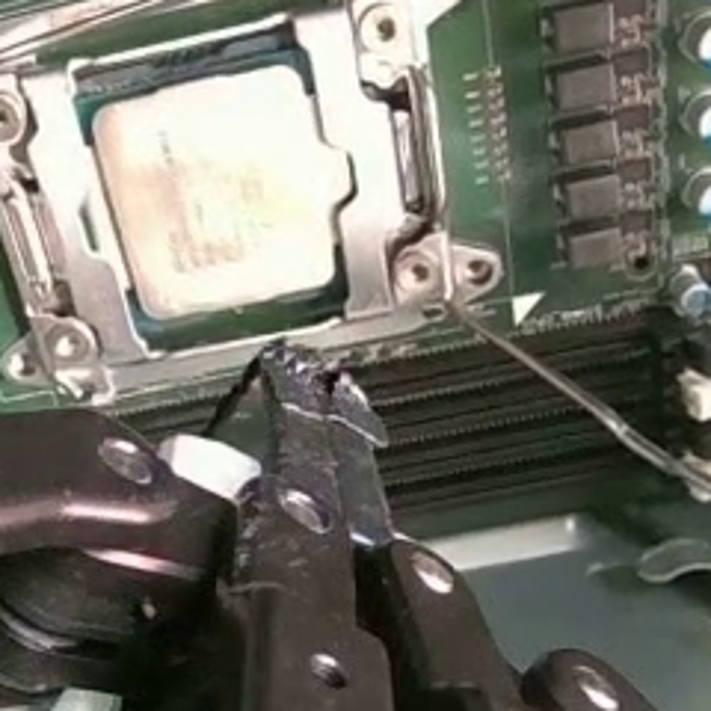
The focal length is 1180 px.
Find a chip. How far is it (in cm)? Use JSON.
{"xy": [226, 182], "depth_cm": 21.5}
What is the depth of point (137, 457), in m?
0.11
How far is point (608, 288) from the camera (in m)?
0.23
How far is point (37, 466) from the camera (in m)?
0.10
